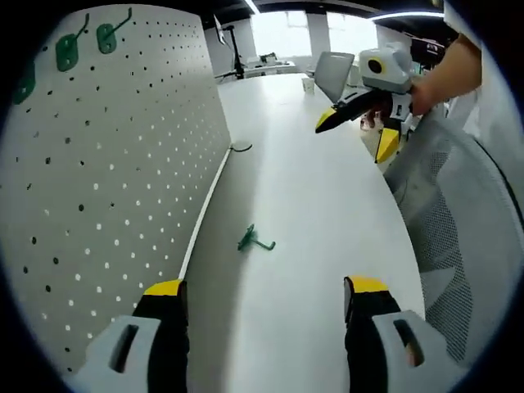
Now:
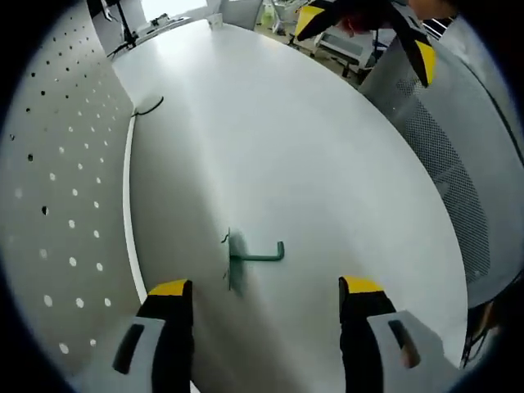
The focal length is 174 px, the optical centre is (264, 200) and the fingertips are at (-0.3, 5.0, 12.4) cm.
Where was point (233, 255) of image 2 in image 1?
[247, 236]
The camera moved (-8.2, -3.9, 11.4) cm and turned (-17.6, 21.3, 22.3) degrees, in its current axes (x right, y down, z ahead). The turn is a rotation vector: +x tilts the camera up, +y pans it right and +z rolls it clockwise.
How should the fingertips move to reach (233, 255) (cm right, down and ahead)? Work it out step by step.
Match in image 1: (247, 236)
Lens distortion: small
Without the rotation = (247, 236) rotated by (17.6, -21.3, -22.3) degrees = (185, 201)
Disparity in y = 201 − 255 = -54 px
Pixels from centre = 201 − 200 = 1 px
Depth = (focal length × move down − pixels from centre × move ahead) ÷ disparity = (174 × (-3.9) − 1 × 11.4) ÷ (-54) = (-678.6 − 11.4) ÷ (-54) = -690 ÷ (-54) = 12.8 cm
Right of the camera ≈ -2.4 cm
Down from the camera ≈ 4.3 cm
From the fingertips = (right, down, depth) − fingertips = (-2.4, 4.3, 12.8) − (-0.3, 5.0, 12.4) = (-2.1, -0.7, 0.4) cm
Between the fingers? maybe
